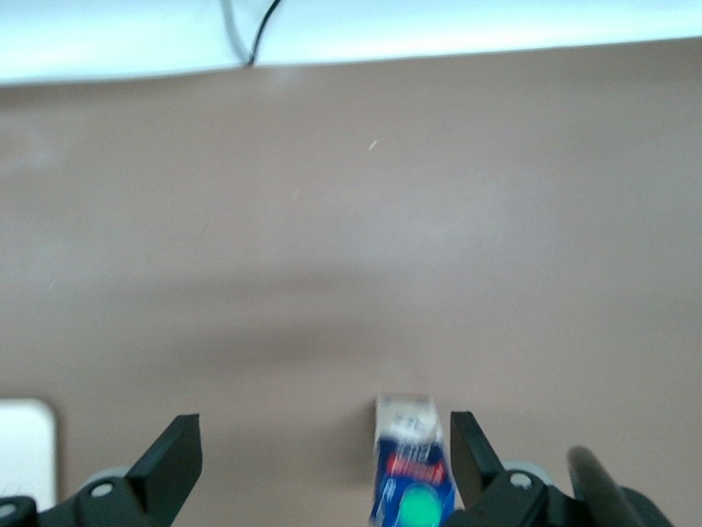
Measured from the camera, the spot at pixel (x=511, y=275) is 22.2 inches away.
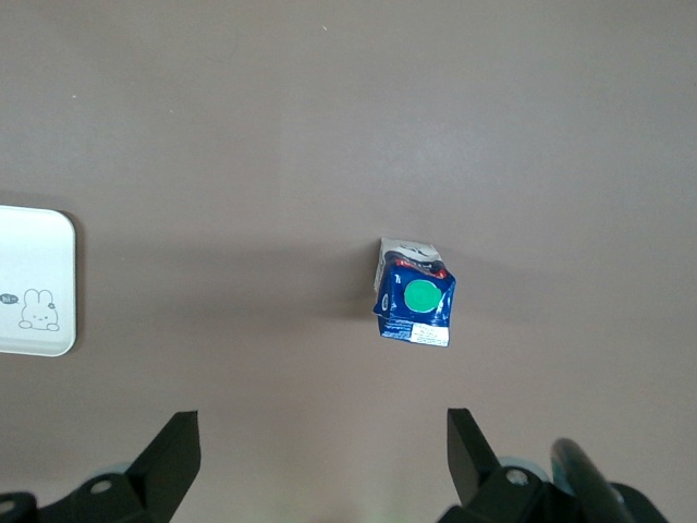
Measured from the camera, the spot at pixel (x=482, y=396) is 25.4 inches away.
